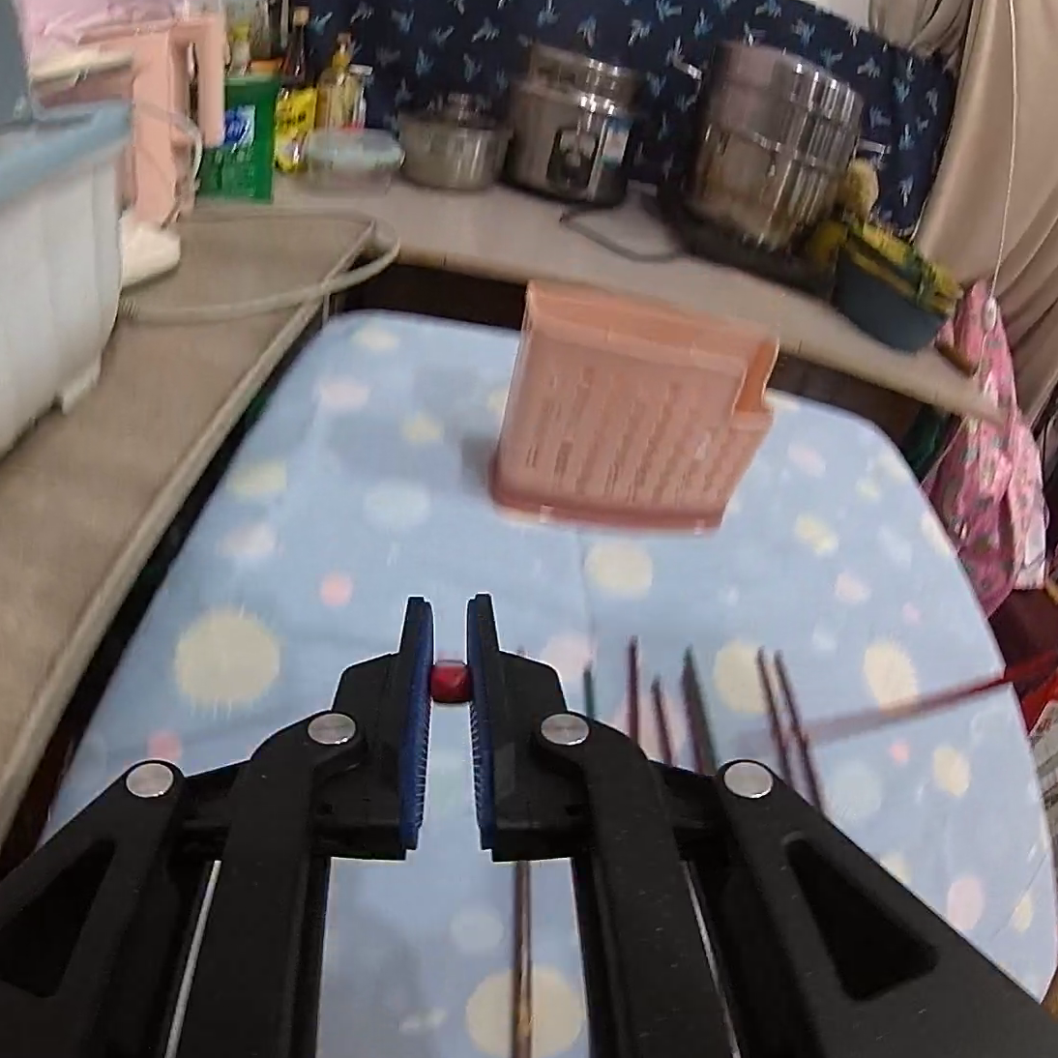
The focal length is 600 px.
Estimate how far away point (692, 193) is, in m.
0.86
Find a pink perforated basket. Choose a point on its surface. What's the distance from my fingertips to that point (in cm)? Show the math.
Where the fingertips would meet: at (447, 613), depth ~ 13.1 cm
Pink perforated basket: at (637, 409), depth ~ 36.0 cm
Forward = object depth - fingertip depth = 36.0 - 13.1 = 22.9 cm
Right of the fingertips ~ 11.9 cm
Down from the fingertips ~ -6.5 cm
Total distance = sqrt(forward**2 + right**2 + down**2) = sqrt(22.9**2 + 11.9**2 + (-6.5)**2) = 26.6 cm
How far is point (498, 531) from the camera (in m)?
0.40
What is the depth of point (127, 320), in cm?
43.2
